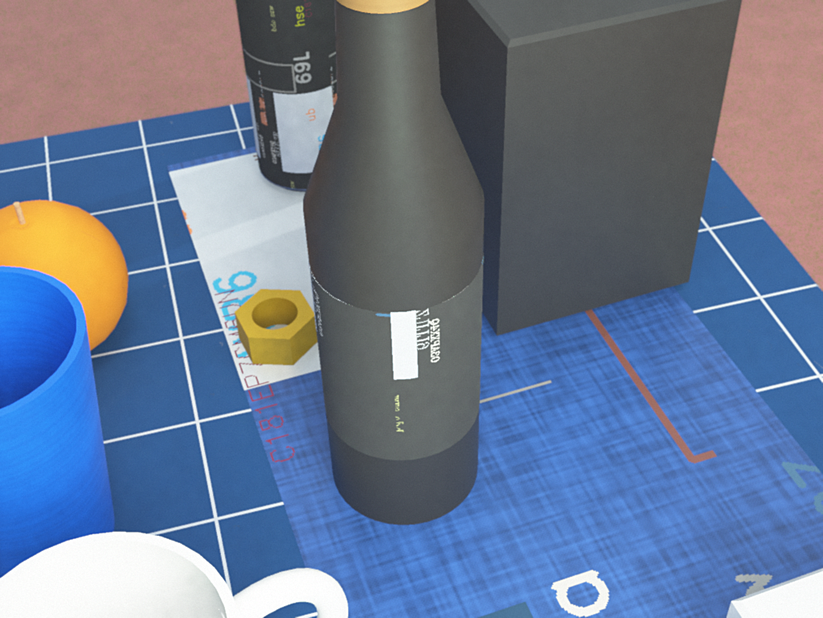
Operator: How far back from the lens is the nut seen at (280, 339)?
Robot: Around 50.6cm.
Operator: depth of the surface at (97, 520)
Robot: Around 43.0cm.
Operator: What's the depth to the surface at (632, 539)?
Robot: Around 44.4cm.
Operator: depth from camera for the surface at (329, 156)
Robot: Around 35.5cm.
